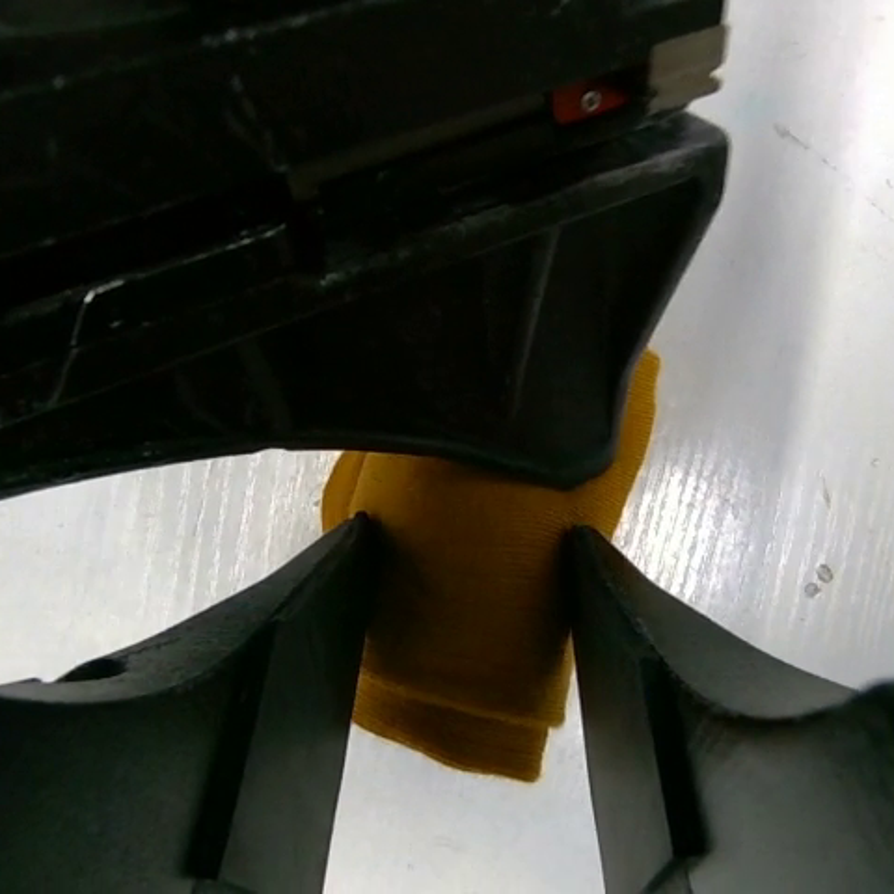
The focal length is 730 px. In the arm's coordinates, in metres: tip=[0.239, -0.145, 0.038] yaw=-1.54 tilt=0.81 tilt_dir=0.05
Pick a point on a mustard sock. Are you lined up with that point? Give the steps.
Mustard sock: at (466, 671)
Where the gripper would land if lowered vertically: (469, 538)
Offset right in the picture ≈ 0.000 m
Offset up in the picture ≈ -0.023 m
Picture right, in the arm's axes = (cos(yaw), sin(yaw)) = (cos(-1.54), sin(-1.54)) = (0.031, -1.000)
Picture up, in the arm's axes = (-sin(yaw), cos(yaw)) = (1.000, 0.031)
Move = offset right × picture right + offset up × picture up = 0.000 × (0.031, -1.000) + (-0.023) × (1.000, 0.031) = (-0.023, -0.001) m
Target = tip + move = (0.239, -0.145) + (-0.023, -0.001) = (0.216, -0.146) m
Distance to move = √((-0.023)² + (-0.001)²) = 0.023 m
Lined up (within 0.02 m)? 0.023 ≥ 0.02, so no
